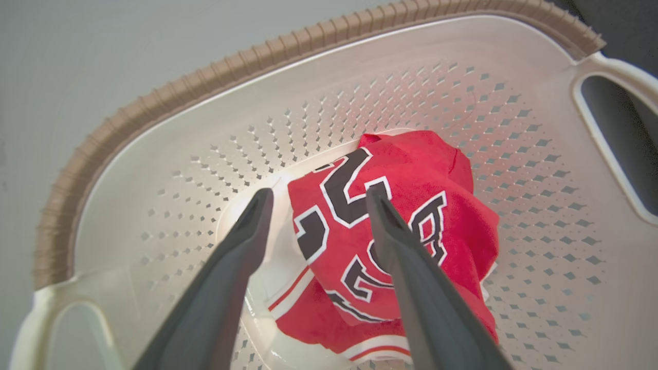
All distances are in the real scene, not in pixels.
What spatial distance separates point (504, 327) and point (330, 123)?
0.661 feet

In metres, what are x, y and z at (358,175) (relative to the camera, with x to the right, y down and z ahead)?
(0.018, -0.001, 0.148)

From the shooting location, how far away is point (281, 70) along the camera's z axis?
0.395ft

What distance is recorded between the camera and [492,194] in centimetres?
21.2

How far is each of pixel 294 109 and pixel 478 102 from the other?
0.445ft

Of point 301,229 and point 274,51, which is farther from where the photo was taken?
point 301,229

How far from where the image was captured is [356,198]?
140 millimetres

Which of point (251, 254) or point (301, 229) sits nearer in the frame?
point (251, 254)

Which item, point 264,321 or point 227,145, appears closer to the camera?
point 227,145

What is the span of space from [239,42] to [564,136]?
30.6 centimetres

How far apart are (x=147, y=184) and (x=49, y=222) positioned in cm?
4.3

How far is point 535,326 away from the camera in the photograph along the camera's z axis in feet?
0.55

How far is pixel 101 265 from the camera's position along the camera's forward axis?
11.5cm

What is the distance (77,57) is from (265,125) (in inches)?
10.92

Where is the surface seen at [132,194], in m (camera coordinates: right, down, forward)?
(-0.100, 0.009, 0.126)

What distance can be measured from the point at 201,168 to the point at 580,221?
0.808 ft

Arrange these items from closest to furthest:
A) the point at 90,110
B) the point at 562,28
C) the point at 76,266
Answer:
the point at 76,266
the point at 562,28
the point at 90,110

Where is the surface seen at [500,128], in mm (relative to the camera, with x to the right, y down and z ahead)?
(129, -36, 183)

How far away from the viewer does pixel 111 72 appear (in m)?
0.26

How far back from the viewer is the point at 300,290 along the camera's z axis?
21.4 cm

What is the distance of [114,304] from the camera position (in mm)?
119

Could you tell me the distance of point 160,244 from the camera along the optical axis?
0.514 feet

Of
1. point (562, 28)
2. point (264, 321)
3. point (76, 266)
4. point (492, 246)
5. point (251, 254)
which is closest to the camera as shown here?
point (251, 254)
